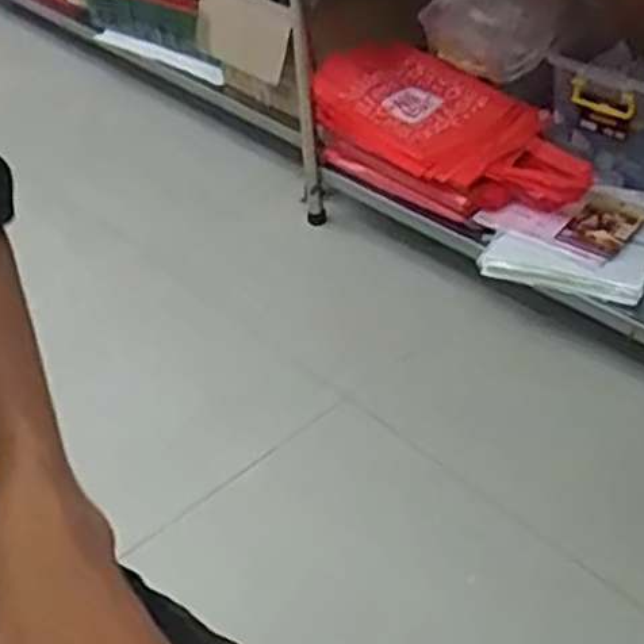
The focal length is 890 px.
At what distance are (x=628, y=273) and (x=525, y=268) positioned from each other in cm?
16.0

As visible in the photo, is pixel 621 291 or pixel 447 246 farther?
pixel 447 246

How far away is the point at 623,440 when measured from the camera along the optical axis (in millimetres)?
1418

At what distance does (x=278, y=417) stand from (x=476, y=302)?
41.6 centimetres

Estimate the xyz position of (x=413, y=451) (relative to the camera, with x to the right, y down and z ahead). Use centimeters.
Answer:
(15.2, 21.5, 146.7)

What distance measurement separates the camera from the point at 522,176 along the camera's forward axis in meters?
1.508

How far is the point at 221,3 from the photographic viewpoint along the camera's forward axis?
6.583ft

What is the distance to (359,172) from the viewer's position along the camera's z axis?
1.699 meters

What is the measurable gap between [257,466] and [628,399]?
2.054 feet

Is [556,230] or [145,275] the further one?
[145,275]

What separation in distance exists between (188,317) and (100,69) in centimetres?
94.9

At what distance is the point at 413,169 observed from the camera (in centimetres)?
161.1

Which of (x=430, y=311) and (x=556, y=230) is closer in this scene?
(x=556, y=230)

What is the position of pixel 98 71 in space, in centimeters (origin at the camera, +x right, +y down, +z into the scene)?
(-56.4, -63.2, 226.0)

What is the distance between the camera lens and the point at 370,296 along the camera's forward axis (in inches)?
71.32

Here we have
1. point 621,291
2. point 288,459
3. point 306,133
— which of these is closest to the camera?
point 621,291

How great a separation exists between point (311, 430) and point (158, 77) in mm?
1104

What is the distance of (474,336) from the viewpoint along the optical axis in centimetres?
164.2

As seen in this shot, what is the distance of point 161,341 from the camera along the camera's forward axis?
161.8 cm

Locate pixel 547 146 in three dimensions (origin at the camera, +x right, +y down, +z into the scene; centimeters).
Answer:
(39.0, -30.2, 153.7)

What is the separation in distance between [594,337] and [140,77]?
4.464 feet

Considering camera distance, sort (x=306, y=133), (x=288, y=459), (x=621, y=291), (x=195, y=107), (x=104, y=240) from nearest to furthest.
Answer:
(x=621, y=291)
(x=288, y=459)
(x=104, y=240)
(x=306, y=133)
(x=195, y=107)

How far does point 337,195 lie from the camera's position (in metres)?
1.786
